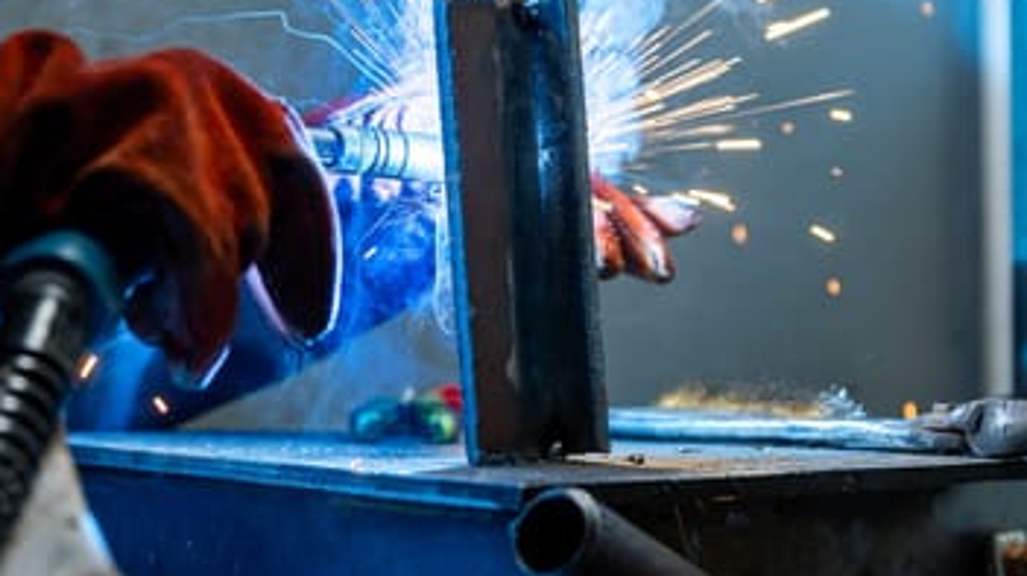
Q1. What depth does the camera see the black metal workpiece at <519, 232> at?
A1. around 1.3 metres

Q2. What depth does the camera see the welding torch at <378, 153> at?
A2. around 1.4 metres

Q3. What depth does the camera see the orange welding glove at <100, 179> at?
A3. around 1.0 metres

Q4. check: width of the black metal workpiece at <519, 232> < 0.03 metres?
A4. no

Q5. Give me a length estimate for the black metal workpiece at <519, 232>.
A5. around 0.2 metres

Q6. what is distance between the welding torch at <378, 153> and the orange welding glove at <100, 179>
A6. around 0.4 metres

